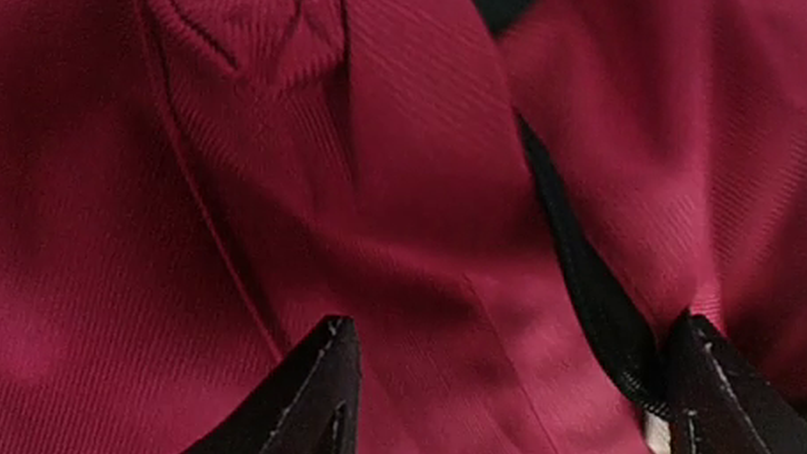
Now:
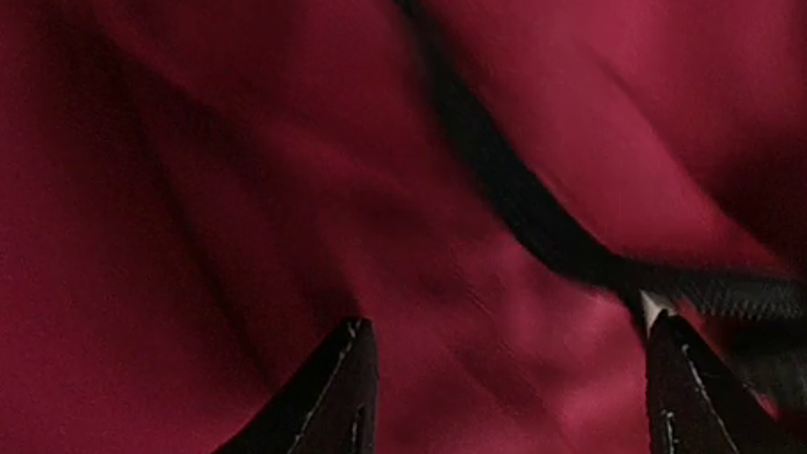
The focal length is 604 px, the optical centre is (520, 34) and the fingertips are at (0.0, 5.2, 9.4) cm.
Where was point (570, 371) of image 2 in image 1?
[591, 436]
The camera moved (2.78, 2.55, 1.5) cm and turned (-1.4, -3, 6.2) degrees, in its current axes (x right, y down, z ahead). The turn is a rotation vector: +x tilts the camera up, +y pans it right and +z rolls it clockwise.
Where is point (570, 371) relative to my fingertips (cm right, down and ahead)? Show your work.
Match in image 1: (591, 436)
Lens distortion: too large to triangulate
Depth by eye ≈ 11.2 cm
Right of the camera ≈ 1.0 cm
Down from the camera ≈ 7.0 cm
Offset = (right, down, depth) − fingertips = (1.0, 7.0, 11.2) − (0.0, 5.2, 9.4) = (1.0, 1.8, 1.8) cm
Between the fingers? no
